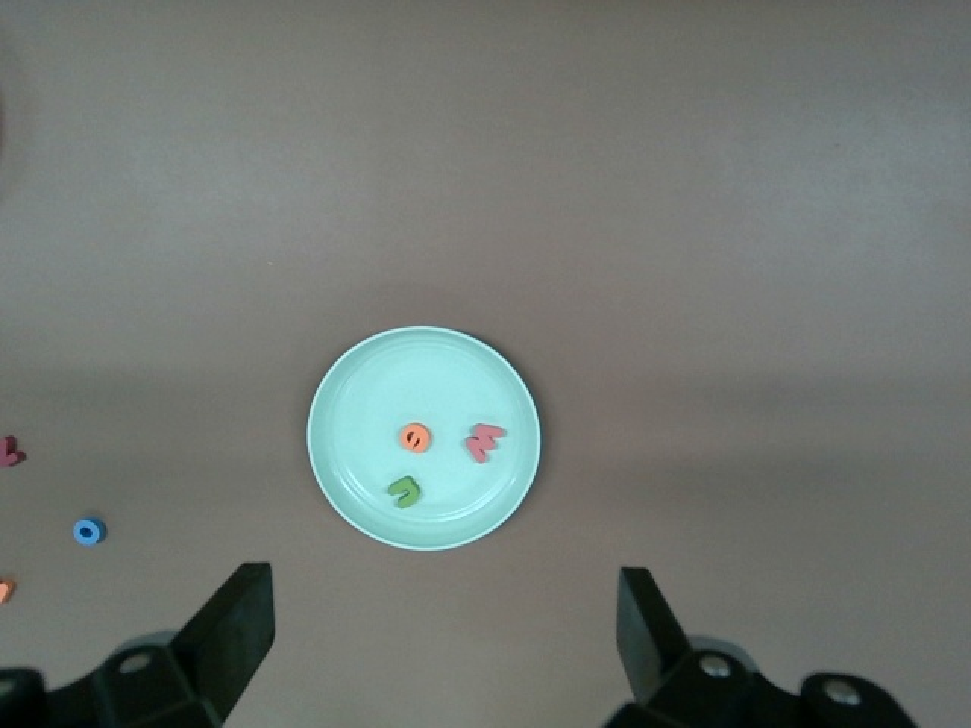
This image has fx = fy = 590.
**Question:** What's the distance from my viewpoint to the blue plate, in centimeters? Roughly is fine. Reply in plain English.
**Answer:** The blue plate has a depth from the camera of 51 cm.

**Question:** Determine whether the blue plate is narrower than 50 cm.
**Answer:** yes

